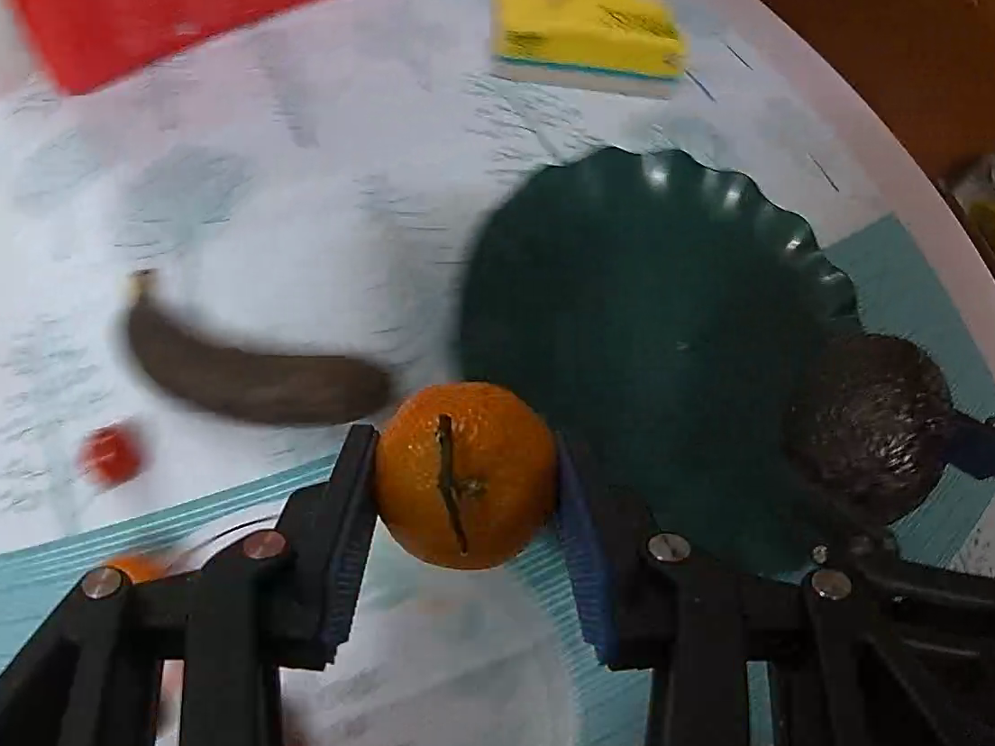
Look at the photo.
0.6 in: is the big orange near x=462, y=458 wider than that? True or false?
true
